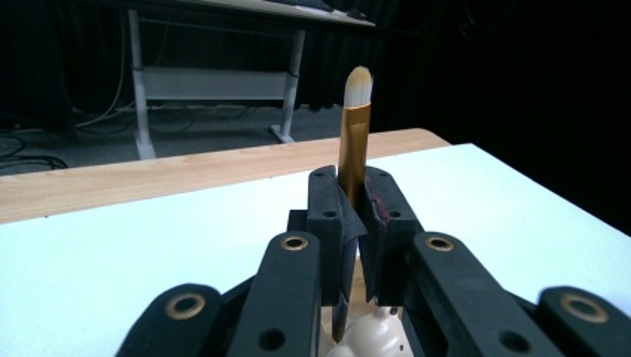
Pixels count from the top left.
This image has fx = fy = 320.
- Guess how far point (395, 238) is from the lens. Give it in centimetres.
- Roughly 7.8 cm.
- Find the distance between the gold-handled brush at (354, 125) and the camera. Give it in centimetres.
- Roughly 9.5 cm.
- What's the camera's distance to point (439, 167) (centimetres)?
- Roughly 47.0 cm.
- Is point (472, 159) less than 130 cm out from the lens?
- Yes.
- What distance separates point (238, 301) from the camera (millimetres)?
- Roughly 65 mm.
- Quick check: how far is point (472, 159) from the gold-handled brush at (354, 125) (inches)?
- Roughly 19.0 in.
